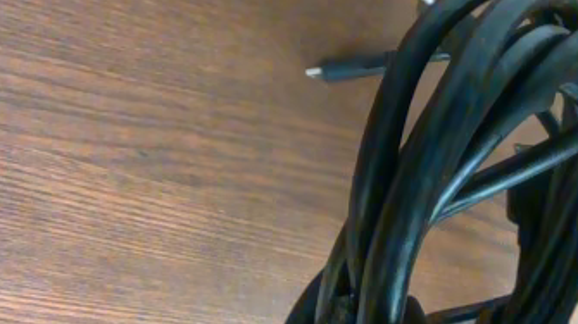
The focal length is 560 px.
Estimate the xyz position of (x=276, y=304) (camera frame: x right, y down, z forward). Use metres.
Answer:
(-0.004, 0.063, 0.258)

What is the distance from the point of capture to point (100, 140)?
235 millimetres

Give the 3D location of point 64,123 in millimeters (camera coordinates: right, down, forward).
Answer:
(-85, -15, 232)

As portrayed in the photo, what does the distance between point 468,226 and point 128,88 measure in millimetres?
170

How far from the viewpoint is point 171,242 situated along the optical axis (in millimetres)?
245

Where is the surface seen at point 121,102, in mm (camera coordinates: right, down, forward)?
(-65, -24, 235)

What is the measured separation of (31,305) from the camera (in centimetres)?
23.6

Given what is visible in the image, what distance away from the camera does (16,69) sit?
227mm

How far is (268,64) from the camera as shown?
0.806 ft

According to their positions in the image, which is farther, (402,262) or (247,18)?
(247,18)

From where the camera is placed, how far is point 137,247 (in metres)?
0.242

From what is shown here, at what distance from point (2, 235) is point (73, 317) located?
0.042 meters

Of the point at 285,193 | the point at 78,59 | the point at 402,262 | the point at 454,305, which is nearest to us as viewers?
the point at 402,262

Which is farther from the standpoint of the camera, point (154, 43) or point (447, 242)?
point (447, 242)

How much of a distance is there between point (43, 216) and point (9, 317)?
40 mm

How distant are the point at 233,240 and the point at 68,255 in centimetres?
6.3

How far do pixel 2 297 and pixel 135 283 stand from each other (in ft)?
0.152

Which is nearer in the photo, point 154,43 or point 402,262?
point 402,262

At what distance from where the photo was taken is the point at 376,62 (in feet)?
0.837

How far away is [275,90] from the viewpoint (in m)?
0.248

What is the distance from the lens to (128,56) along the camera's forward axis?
0.234 metres

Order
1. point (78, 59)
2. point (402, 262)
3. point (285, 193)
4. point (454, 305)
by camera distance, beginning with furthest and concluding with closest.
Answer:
1. point (454, 305)
2. point (285, 193)
3. point (78, 59)
4. point (402, 262)

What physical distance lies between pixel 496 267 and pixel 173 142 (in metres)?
0.171
